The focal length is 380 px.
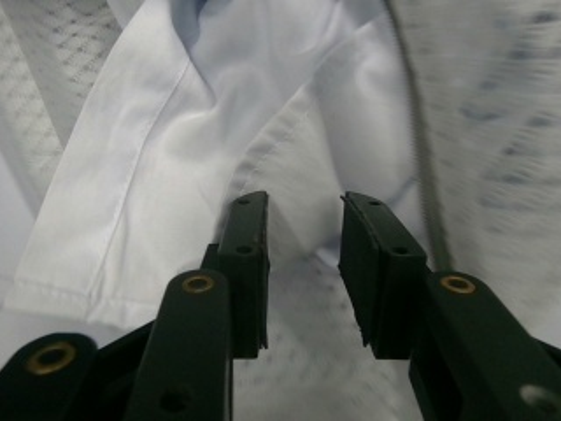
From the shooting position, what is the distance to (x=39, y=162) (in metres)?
0.151

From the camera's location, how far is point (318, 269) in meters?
0.122

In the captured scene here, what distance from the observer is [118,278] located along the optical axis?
0.120m

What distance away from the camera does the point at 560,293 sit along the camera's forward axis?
16.1cm

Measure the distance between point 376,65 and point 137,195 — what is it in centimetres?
9.2

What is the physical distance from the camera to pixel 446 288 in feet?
0.225

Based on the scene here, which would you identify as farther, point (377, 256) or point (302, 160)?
point (302, 160)

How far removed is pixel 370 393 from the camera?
0.141 metres

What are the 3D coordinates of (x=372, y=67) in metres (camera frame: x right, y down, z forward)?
(0.031, -0.049, 0.130)

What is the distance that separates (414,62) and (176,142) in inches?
3.59

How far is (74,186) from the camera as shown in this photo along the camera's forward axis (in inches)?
4.92

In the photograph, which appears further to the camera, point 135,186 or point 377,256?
point 135,186

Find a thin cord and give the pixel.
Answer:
[419, 156]

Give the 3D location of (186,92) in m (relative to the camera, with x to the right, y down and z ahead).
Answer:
(-0.032, -0.040, 0.129)

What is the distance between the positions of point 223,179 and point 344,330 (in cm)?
6.7

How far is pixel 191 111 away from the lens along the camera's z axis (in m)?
0.130
